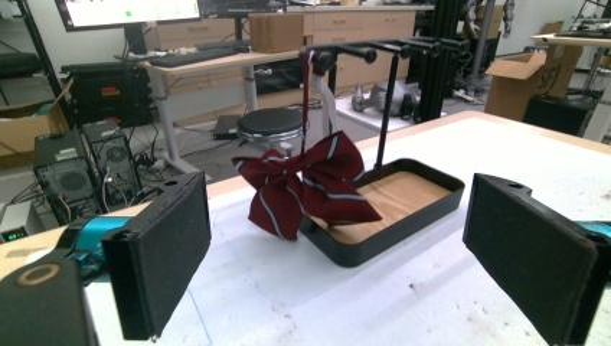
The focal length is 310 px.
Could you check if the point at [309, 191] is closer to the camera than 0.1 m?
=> no
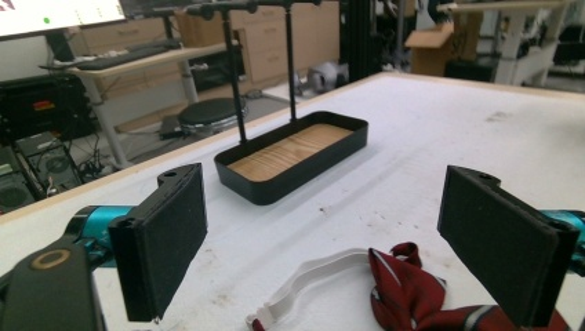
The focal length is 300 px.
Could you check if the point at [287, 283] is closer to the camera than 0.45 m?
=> yes
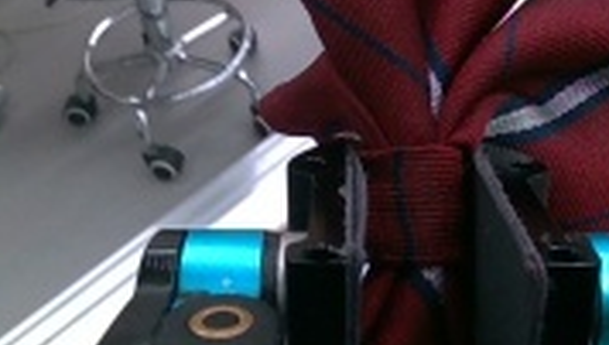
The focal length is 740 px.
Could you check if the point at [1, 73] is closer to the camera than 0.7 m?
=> no
